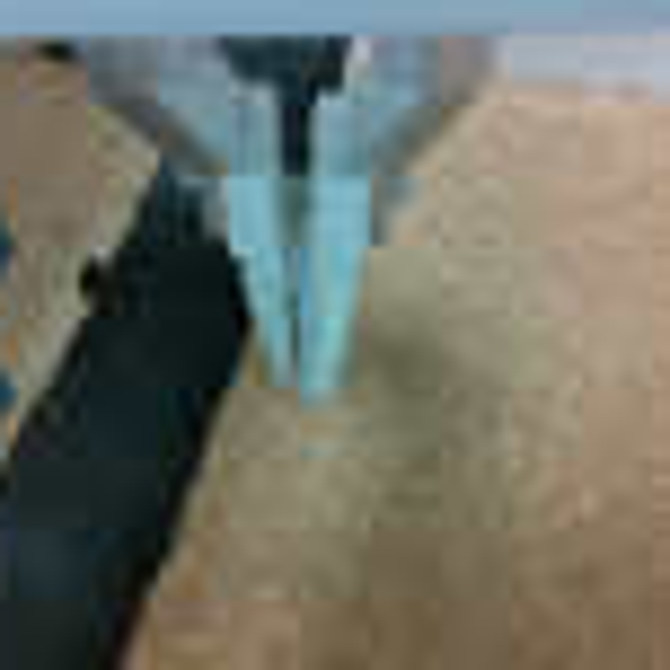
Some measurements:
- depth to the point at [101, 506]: 274 mm
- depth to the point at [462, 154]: 400 mm
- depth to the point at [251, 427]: 331 mm
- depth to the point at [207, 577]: 300 mm
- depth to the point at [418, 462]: 318 mm
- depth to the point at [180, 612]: 294 mm
